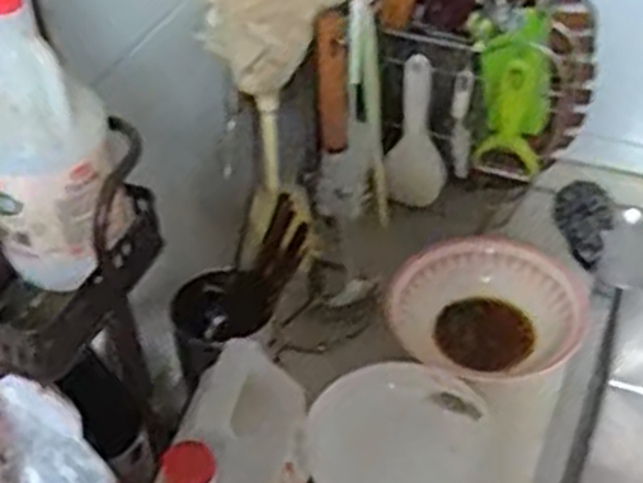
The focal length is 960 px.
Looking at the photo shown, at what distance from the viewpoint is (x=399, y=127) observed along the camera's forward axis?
41.76 inches

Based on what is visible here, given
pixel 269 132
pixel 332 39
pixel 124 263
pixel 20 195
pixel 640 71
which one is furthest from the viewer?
pixel 640 71

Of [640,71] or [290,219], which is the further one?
[640,71]

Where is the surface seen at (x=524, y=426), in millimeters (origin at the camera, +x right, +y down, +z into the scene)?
(198, 181, 927)

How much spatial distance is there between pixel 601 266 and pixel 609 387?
0.571ft

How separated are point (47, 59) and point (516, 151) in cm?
58.5

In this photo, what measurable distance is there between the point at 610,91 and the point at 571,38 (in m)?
0.157

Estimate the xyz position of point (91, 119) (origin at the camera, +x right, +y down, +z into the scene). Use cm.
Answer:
(-14.8, -7.8, 62.7)

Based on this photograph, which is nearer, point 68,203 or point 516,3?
point 68,203

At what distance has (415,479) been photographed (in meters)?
0.922

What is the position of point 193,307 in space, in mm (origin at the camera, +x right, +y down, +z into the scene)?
(-120, 62, 913)

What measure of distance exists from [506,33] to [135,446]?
538mm

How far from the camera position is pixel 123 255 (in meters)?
0.688

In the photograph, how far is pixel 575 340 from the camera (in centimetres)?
96.7

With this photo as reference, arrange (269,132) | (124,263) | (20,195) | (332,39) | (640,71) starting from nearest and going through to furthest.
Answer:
(20,195), (124,263), (332,39), (269,132), (640,71)

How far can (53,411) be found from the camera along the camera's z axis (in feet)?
2.682

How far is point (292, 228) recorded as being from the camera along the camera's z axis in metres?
0.864

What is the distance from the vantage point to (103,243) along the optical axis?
0.650 m

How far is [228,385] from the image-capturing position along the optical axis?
73.7 cm

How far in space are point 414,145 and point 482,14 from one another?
0.170 metres

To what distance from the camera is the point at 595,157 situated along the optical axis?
1210 mm

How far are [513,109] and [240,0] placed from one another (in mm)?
312

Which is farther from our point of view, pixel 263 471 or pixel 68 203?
pixel 263 471
